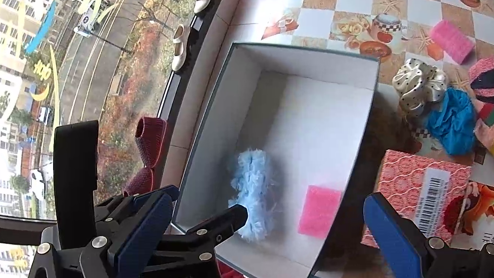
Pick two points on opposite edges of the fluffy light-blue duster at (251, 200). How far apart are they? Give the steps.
Actual size ≈ 13.4 cm
Endpoints: (250, 148), (253, 242)
Size in the image = sqrt((253 - 250)^2 + (242 - 148)^2) = 94 px
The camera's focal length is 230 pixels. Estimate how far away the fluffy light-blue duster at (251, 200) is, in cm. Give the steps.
Depth = focal length * actual size / size in the image = 230 * 13.4 / 94 = 32.8 cm
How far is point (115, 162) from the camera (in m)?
1.15
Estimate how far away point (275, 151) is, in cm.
35.3
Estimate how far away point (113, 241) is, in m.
0.06
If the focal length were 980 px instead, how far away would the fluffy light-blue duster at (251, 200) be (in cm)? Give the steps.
Depth = focal length * actual size / size in the image = 980 * 13.4 / 94 = 139.7 cm
